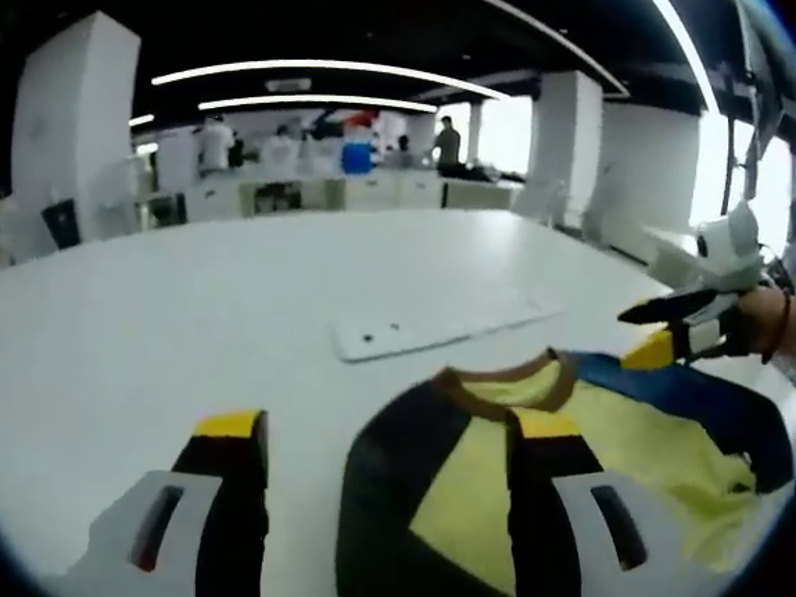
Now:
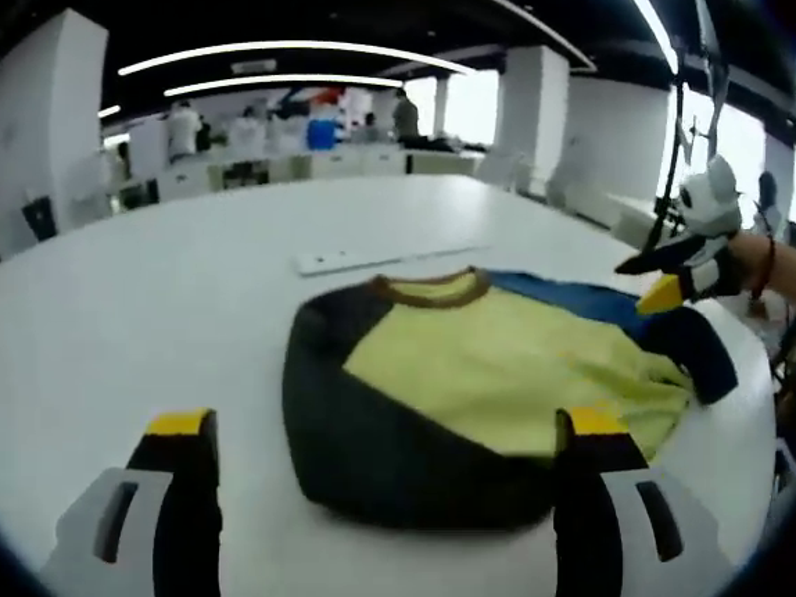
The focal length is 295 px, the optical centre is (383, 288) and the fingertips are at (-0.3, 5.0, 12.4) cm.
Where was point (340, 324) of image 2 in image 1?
[405, 456]
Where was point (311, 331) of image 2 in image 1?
[369, 475]
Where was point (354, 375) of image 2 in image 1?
[423, 539]
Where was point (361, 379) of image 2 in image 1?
[432, 545]
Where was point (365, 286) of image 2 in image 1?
[433, 386]
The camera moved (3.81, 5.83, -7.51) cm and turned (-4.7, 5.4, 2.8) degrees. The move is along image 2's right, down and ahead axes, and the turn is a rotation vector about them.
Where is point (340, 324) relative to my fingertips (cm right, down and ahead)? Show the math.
In image 1: (405, 456)
Lens distortion: too large to triangulate
Estimated depth ≈ 24.1 cm
Right of the camera = (x − centre x) × depth / focal length = (340 − 383) × 24.1 / 295 = -3.5 cm
Down from the camera = (y − centre y) × depth / focal length = (324 − 288) × 24.1 / 295 = 2.9 cm
From the fingertips = (right, down, depth) − fingertips = (-3.5, 2.9, 24.1) − (-0.3, 5.0, 12.4) = (-3.2, -2.1, 11.7) cm
Between the fingers? no
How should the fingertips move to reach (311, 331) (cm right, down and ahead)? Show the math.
In image 1: (369, 475)
Lens distortion: too large to triangulate
Estimated depth ≈ 21.5 cm
Right of the camera ≈ -5.4 cm
Down from the camera ≈ 3.2 cm
From the fingertips = (right, down, depth) − fingertips = (-5.4, 3.2, 21.5) − (-0.3, 5.0, 12.4) = (-5.1, -1.8, 9.1) cm
Between the fingers? no
